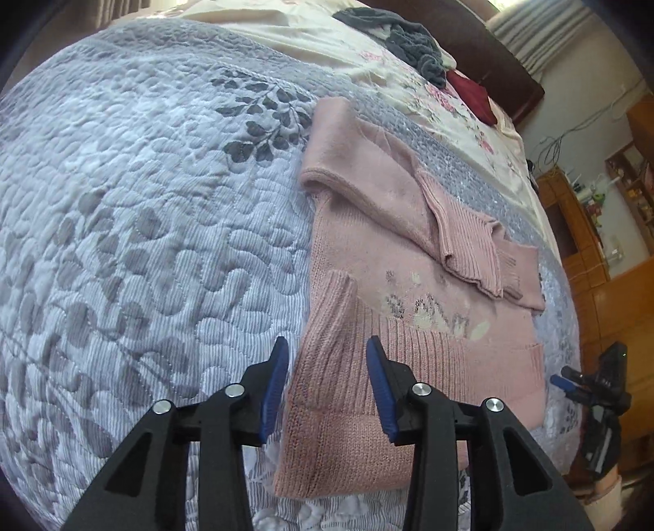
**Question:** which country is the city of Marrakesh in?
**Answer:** Morocco

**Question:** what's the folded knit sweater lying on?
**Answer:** a quilted bedspread

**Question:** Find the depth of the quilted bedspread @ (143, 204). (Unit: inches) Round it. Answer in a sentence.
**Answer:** Measured from the camera, the quilted bedspread @ (143, 204) is 5 in away.

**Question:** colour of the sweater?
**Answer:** pale pink

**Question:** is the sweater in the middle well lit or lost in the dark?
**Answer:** well lit

